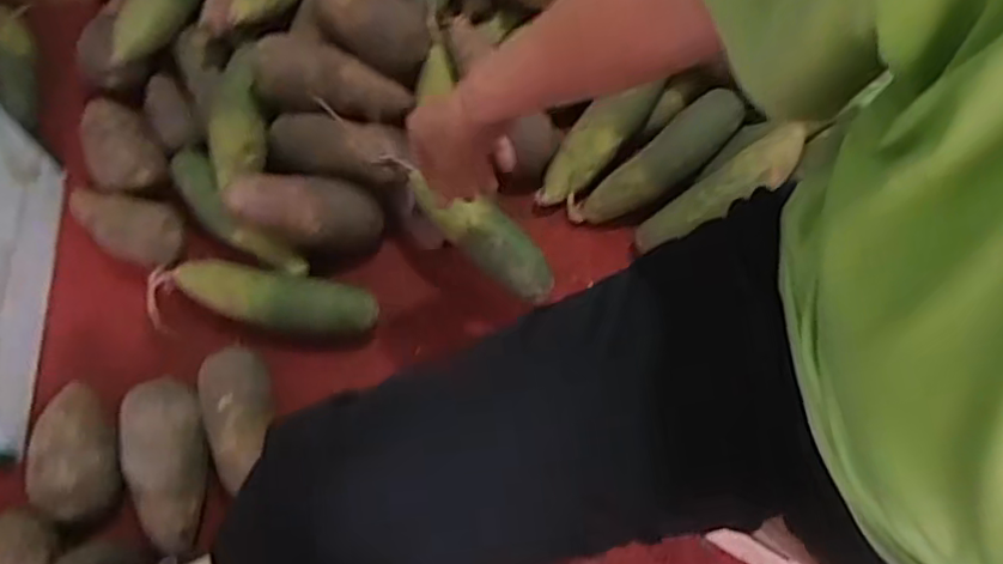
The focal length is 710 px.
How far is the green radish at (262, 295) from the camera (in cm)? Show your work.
Opposite edges: (172, 282), (378, 321)
True size ≈ 21.6 cm
Apparent size = √((378 - 172)² + (321 - 282)²) = 210 px
Depth = focal length · true size / apparent size = 710 · 21.6 / 210 = 73.0 cm
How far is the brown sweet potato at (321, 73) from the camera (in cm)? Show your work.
Opposite edges: (251, 74), (410, 93)
True size ≈ 16.9 cm
Apparent size = √((410 - 251)² + (93 - 74)²) = 160 px
Depth = focal length · true size / apparent size = 710 · 16.9 / 160 = 75.0 cm
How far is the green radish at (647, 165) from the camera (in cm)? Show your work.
Opposite edges: (593, 226), (740, 97)
True size ≈ 21.5 cm
Apparent size = √((740 - 593)² + (226 - 97)²) = 196 px
Depth = focal length · true size / apparent size = 710 · 21.5 / 196 = 77.9 cm
